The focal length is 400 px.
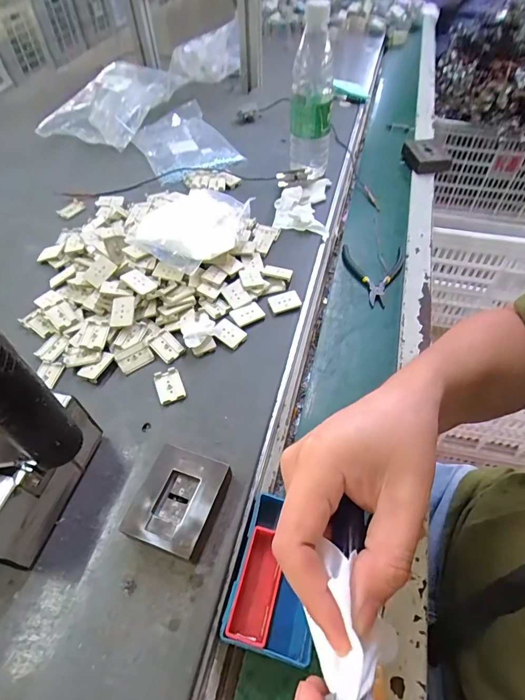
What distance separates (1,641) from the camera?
0.307 m

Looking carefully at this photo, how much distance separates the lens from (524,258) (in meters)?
0.866

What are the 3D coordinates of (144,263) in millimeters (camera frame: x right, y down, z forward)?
(-149, -109, 508)

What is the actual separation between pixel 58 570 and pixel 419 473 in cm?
30.9

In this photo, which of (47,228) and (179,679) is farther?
(47,228)

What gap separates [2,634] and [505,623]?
0.391m

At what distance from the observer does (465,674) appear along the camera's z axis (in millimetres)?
345

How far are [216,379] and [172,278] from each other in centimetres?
15.2

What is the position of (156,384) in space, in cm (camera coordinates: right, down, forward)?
(-11.5, 3.7, 43.6)

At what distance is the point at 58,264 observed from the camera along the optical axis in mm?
547

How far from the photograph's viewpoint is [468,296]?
38.03 inches

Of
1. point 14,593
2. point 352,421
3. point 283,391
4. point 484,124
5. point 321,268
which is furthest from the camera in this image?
point 484,124

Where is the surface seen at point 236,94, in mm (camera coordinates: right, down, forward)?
(-58, -572, 893)

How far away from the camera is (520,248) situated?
0.850 meters

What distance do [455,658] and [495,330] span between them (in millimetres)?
292

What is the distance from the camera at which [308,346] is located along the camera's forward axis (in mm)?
508

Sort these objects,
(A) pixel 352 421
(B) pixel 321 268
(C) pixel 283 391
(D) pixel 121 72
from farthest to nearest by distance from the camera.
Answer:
(D) pixel 121 72 → (B) pixel 321 268 → (C) pixel 283 391 → (A) pixel 352 421

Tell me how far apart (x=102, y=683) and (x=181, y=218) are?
0.474m

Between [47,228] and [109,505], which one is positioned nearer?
[109,505]

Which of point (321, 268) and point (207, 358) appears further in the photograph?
point (321, 268)

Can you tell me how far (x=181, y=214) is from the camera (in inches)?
21.20

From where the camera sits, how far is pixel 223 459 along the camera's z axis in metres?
0.385

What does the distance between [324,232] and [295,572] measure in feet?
1.651
